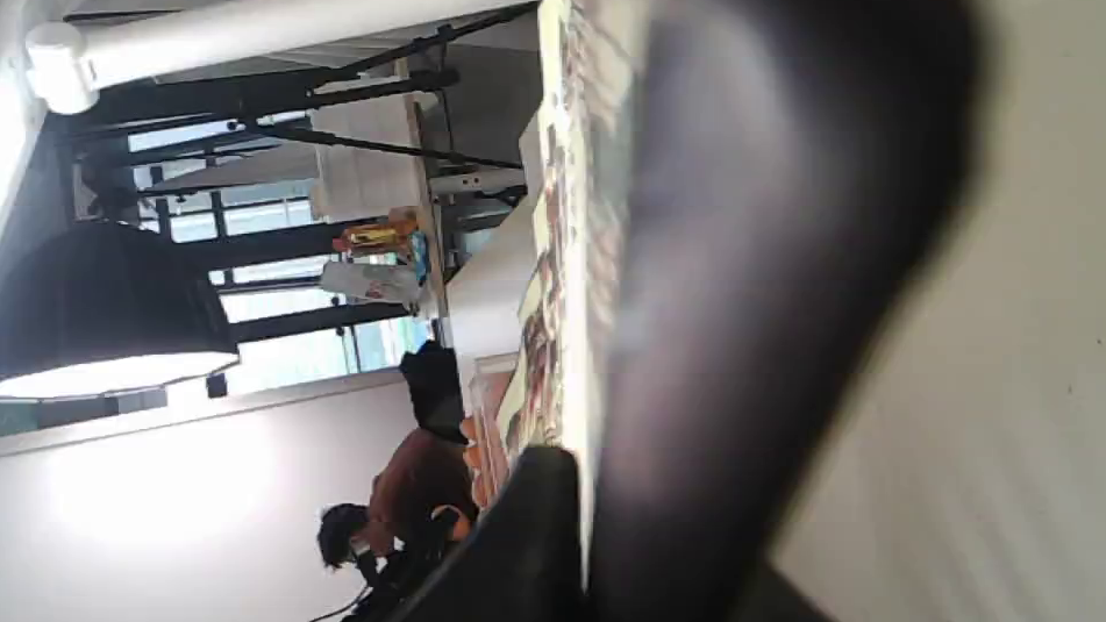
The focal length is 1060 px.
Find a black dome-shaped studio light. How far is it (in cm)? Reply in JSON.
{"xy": [98, 309], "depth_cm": 318.4}
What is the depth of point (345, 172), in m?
2.639
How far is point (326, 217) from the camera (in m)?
2.683
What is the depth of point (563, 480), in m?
0.105
